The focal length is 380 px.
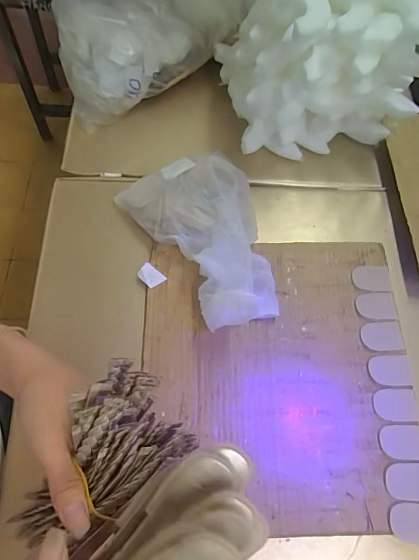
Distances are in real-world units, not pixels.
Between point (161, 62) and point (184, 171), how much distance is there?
17.5 cm

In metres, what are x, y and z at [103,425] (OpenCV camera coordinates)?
(-0.061, 0.084, 0.219)

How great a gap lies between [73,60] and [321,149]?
1.128 feet

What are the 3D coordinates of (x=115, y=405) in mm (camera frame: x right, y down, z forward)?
(-53, 71, 214)

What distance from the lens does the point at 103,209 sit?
0.47 m

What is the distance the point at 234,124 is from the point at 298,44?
0.14 meters

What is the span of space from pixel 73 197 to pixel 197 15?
29.0 centimetres

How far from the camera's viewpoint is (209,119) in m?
0.56

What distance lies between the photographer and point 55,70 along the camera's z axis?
1.36 metres

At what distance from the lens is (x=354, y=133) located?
538 mm

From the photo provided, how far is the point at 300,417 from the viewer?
382mm

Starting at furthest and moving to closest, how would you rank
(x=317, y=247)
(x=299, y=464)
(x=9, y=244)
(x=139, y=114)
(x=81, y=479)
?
(x=9, y=244), (x=139, y=114), (x=317, y=247), (x=299, y=464), (x=81, y=479)

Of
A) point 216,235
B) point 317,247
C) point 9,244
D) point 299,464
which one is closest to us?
point 299,464

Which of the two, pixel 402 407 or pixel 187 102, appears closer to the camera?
pixel 402 407

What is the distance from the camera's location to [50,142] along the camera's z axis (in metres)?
1.34

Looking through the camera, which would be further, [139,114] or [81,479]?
[139,114]

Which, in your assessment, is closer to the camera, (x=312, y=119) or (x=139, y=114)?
(x=312, y=119)

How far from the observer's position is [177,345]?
1.321 feet

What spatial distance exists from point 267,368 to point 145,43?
42.9 cm

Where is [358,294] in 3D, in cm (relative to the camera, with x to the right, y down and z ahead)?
(17.3, 1.7, 44.2)

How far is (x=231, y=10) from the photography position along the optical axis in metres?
0.52

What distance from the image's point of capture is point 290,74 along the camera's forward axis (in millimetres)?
458

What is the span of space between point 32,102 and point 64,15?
882 millimetres
